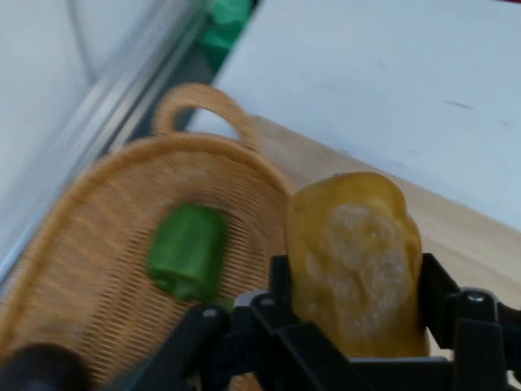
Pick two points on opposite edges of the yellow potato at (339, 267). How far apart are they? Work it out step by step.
Physical size: about 4.3 cm
Edge pixels: (291, 271), (421, 261)
Apparent size = sqrt((421 - 291)^2 + (271 - 261)^2) = 130 px
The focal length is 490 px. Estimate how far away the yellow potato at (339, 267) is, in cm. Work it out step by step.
Distance = focal length * physical size / apparent size = 490 * 4.3 / 130 = 16.2 cm
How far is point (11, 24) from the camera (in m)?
0.57
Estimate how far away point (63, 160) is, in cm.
64.4
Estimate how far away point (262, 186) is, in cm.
48.3
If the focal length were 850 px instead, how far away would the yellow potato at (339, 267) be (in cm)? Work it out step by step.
Distance = focal length * physical size / apparent size = 850 * 4.3 / 130 = 28.1 cm
